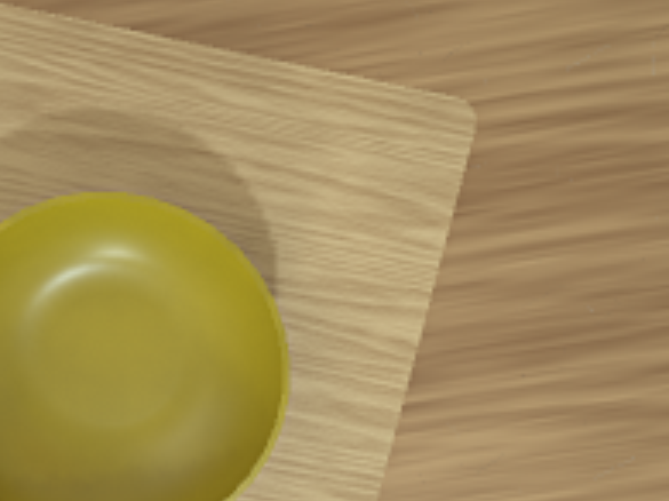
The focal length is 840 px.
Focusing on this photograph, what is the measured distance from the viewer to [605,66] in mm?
395

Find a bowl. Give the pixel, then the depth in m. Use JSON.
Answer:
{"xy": [108, 368], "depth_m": 0.364}

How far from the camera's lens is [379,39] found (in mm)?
377

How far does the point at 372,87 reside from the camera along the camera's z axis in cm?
37.8

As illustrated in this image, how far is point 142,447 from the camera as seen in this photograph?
36.9 centimetres

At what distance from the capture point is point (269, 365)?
35.4 cm
